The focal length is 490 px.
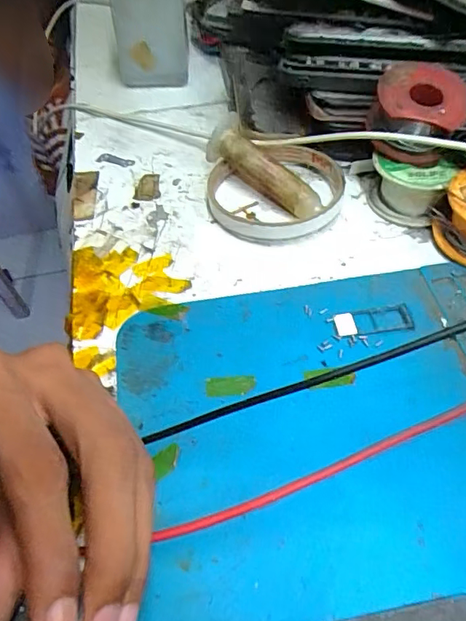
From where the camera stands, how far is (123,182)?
0.328 m

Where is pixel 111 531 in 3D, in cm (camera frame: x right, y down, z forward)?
(-3.3, 6.0, 13.3)

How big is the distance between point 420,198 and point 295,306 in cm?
9.9

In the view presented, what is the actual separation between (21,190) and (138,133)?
53.16 inches

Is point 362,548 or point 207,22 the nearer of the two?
point 362,548

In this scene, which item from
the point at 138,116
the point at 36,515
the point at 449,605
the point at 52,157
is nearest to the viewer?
the point at 36,515

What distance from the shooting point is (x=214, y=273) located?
0.273 meters

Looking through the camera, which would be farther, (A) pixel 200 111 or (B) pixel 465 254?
(A) pixel 200 111

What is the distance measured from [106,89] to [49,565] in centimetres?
38.8

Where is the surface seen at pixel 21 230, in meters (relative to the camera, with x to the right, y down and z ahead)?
(-0.702, -0.266, 1.630)

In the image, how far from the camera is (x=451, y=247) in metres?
0.272

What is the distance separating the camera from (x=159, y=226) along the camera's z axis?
299mm

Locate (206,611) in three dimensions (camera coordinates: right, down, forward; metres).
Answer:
(-0.009, 0.107, 0.174)

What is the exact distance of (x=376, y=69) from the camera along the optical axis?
303mm

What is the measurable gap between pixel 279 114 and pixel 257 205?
0.249 ft

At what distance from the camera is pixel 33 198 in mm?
1570

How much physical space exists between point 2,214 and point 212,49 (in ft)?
4.490

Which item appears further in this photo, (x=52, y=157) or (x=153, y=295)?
(x=52, y=157)

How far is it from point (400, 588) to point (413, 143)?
21.9cm

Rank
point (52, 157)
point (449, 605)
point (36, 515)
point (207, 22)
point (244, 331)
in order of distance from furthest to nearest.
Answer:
point (52, 157) > point (207, 22) > point (244, 331) > point (449, 605) > point (36, 515)

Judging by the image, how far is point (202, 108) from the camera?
38.0 cm

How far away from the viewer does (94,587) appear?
0.129m

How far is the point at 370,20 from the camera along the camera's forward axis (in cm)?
32.9
